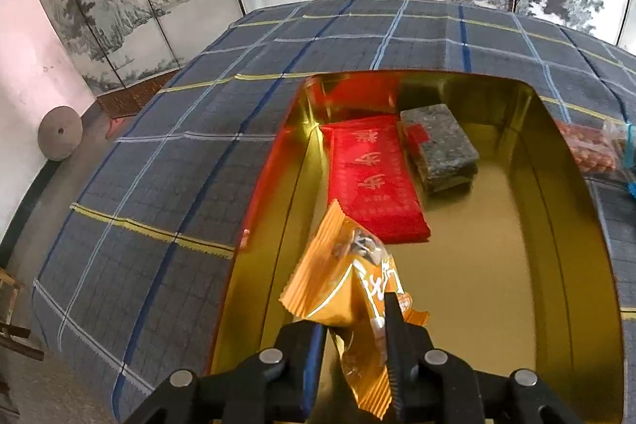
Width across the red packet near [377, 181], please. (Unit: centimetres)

Approximately 5.4 cm

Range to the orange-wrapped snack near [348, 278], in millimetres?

Approximately 101 mm

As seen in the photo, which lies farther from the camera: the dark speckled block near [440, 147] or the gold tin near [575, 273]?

The dark speckled block

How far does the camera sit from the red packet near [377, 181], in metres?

Approximately 0.185 m

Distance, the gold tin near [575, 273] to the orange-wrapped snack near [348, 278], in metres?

Approximately 0.130 m

